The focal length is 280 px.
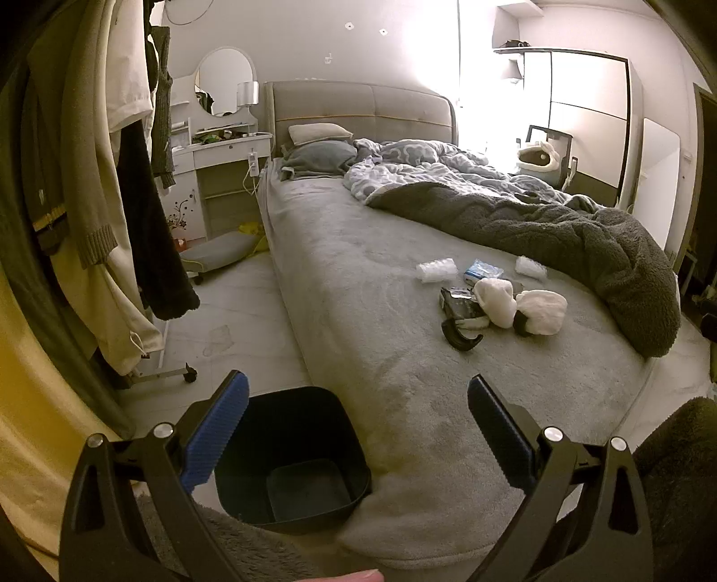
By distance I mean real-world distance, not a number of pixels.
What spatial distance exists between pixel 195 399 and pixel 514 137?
9.209 feet

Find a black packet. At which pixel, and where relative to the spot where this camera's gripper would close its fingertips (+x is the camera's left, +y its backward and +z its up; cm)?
(456, 302), offset (-13.1, -21.1, 2.6)

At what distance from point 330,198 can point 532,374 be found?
0.77 m

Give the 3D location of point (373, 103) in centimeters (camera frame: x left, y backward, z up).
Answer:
(-12.8, -161.8, 137.5)

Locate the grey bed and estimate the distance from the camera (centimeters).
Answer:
[358, 250], 53.0 centimeters

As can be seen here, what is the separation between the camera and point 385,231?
1.967 feet

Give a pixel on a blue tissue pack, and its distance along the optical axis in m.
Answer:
(483, 271), 0.419 m

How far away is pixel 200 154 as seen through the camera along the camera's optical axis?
125.8 cm

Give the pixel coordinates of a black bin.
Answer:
(291,456)

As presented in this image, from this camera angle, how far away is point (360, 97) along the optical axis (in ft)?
5.16

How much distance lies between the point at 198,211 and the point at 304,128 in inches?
32.02

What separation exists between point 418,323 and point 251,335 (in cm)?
75.3

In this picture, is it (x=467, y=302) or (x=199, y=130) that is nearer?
(x=467, y=302)

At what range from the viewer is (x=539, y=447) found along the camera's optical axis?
59 millimetres

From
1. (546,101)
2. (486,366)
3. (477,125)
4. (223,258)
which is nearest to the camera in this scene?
(486,366)

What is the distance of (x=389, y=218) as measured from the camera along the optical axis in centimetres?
68.2

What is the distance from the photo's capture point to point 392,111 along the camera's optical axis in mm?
1685

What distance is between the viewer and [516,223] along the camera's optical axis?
0.52m

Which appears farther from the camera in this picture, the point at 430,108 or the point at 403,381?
the point at 430,108

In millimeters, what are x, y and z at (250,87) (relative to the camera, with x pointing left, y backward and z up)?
(646, -1235, 1282)

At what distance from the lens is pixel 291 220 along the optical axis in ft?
2.62
